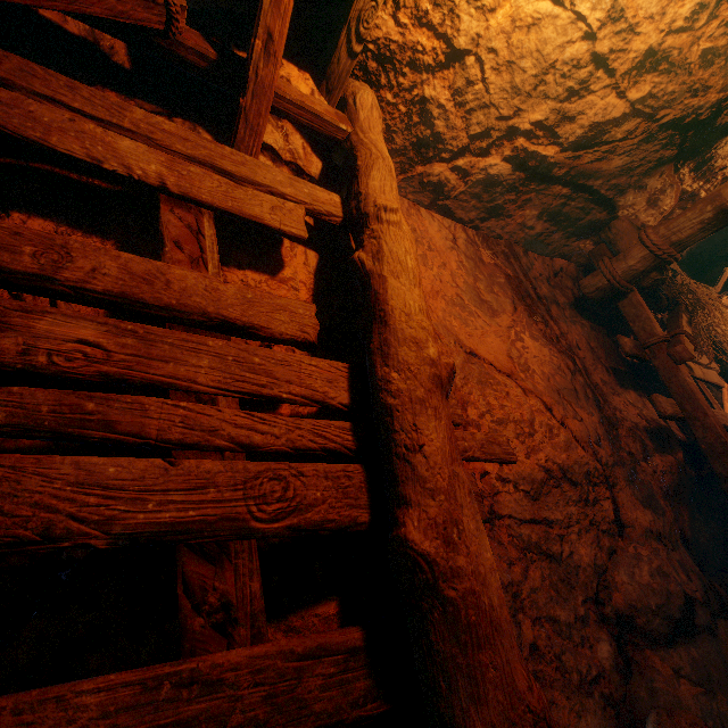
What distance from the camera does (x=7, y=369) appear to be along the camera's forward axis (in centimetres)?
108

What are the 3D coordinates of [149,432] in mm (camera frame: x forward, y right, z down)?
(1181, -695, 223)

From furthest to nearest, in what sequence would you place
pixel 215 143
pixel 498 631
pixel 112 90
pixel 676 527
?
pixel 676 527, pixel 112 90, pixel 215 143, pixel 498 631

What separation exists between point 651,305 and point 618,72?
2904 millimetres

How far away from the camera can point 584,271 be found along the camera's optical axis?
206 inches

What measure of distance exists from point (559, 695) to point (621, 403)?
300 centimetres

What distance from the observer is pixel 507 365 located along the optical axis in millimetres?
3312

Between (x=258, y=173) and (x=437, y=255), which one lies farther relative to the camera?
(x=437, y=255)

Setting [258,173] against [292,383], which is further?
[258,173]

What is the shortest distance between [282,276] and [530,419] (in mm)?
2200

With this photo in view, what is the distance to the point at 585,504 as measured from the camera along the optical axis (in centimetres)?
290

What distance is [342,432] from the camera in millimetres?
1555

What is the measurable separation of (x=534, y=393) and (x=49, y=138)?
339cm

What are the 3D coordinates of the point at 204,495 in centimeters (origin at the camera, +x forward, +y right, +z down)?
(117, -51, 42)

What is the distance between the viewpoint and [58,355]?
115 cm

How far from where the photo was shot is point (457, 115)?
3.21m

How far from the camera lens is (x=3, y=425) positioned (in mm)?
1012

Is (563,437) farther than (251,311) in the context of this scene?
Yes

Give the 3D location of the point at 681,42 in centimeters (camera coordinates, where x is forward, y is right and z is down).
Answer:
(276, 241, -243)

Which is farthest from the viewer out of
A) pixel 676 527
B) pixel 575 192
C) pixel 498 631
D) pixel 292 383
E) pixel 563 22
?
pixel 575 192

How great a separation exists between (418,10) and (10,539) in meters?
3.50

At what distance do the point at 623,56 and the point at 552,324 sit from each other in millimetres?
2364

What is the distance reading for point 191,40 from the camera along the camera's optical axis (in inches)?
81.2
